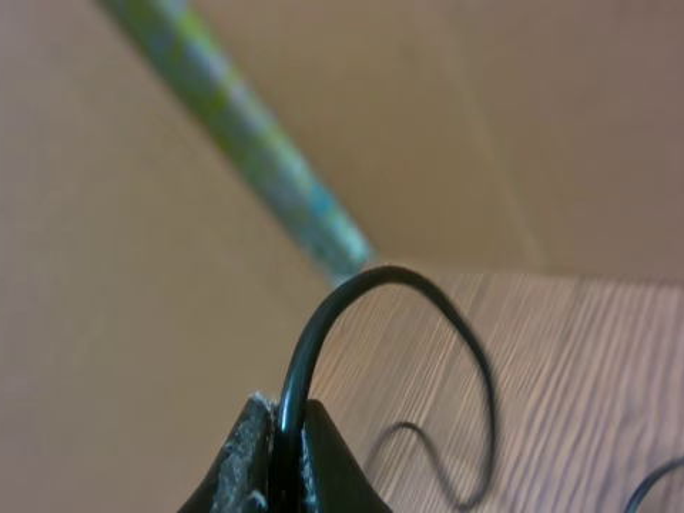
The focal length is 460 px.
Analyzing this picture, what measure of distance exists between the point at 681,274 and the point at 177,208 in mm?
430

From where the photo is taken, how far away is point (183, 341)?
0.44 metres

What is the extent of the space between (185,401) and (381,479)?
0.651 feet

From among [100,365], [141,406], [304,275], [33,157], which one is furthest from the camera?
[304,275]

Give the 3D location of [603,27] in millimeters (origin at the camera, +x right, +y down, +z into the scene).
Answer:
(136, -120, 255)

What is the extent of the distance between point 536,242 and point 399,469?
0.23m

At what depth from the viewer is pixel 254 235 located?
508 mm

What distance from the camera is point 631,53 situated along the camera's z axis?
0.26 metres

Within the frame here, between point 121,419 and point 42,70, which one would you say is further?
point 121,419

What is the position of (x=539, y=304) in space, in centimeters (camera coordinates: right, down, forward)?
(18.1, 4.4, 44.8)

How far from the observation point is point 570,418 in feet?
1.22

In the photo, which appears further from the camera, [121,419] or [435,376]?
[435,376]

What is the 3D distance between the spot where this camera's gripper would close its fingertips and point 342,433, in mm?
397

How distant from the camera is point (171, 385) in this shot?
0.43 meters

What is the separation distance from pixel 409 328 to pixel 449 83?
0.27 m

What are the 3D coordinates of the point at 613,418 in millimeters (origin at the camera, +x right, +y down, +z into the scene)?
(197, 118, 358)

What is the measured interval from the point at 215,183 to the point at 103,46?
0.520 ft

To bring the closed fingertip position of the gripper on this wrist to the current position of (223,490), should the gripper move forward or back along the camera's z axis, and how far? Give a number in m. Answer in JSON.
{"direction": "back", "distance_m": 0.038}

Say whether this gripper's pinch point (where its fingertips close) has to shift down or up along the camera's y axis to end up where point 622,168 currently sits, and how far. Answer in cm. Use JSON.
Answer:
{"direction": "up", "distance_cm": 9.3}

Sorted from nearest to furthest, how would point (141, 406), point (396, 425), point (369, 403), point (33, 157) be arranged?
point (33, 157) < point (141, 406) < point (396, 425) < point (369, 403)

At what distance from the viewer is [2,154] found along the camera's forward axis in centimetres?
32.3

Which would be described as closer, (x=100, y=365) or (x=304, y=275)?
(x=100, y=365)

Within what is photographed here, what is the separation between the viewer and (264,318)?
51.6cm

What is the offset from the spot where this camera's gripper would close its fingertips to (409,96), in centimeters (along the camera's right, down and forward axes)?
(5.9, -15.3, 25.4)

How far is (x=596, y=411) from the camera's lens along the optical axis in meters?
0.37

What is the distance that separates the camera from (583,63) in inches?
10.81

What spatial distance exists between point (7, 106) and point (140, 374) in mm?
248
